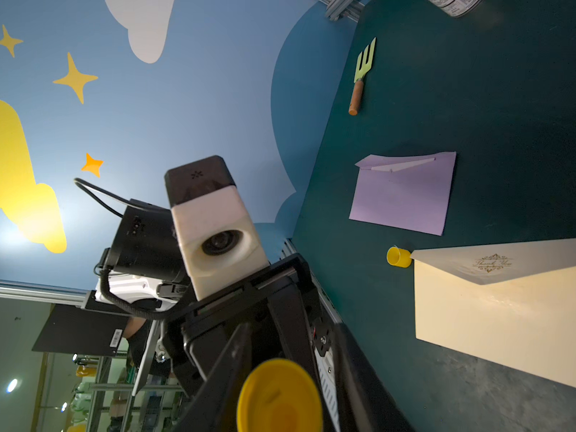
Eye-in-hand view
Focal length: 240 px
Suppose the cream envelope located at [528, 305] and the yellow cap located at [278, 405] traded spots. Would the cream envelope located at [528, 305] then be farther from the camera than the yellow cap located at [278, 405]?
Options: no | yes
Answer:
no
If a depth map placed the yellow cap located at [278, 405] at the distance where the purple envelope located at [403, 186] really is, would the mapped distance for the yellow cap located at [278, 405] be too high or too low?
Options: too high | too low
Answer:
too high
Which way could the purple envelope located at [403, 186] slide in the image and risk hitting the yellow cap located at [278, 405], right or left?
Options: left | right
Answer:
left
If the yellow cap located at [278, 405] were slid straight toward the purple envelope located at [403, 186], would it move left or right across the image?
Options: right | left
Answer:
right
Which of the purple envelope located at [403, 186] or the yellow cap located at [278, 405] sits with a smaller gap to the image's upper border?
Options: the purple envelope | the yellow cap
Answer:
the purple envelope
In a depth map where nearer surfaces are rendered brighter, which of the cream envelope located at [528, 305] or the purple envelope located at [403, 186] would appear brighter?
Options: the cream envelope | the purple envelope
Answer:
the cream envelope
